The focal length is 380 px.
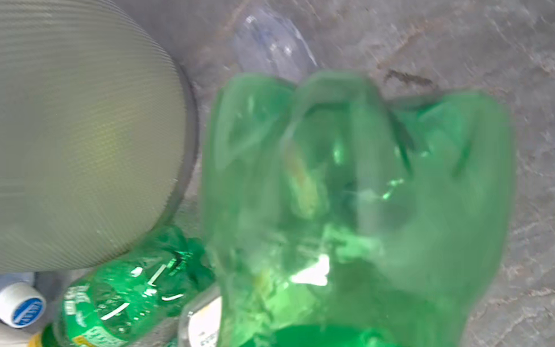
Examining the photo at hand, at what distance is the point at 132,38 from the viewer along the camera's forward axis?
0.991ft

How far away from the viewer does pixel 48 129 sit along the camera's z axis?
0.767 feet

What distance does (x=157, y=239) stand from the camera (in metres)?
0.290

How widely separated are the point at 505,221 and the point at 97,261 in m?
0.313

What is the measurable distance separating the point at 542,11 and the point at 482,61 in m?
0.050

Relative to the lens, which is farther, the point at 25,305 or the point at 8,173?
the point at 25,305

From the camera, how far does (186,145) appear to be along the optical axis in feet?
1.125

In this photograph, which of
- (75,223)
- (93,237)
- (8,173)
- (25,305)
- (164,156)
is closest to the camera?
(8,173)

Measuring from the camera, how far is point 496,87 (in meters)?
0.266

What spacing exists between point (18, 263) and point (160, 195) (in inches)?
4.03

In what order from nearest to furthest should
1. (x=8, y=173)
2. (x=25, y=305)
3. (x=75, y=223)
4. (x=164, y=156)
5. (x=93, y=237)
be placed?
(x=8, y=173), (x=75, y=223), (x=93, y=237), (x=164, y=156), (x=25, y=305)

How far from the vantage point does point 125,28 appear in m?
0.299

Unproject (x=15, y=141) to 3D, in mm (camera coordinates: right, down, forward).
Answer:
(-136, -14, 221)

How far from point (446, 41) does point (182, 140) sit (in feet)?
0.727

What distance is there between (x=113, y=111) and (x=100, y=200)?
59 mm

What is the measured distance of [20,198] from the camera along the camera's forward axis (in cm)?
23.5

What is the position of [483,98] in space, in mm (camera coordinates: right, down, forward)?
(146, -49, 263)

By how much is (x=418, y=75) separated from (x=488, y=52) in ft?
0.167

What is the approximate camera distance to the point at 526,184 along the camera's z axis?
24.4 centimetres

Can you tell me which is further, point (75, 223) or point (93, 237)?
point (93, 237)

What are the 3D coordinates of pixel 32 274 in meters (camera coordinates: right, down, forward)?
(-0.230, 0.092, 0.383)

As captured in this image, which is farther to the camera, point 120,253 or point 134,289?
point 120,253

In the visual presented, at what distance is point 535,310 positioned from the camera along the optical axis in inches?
8.84
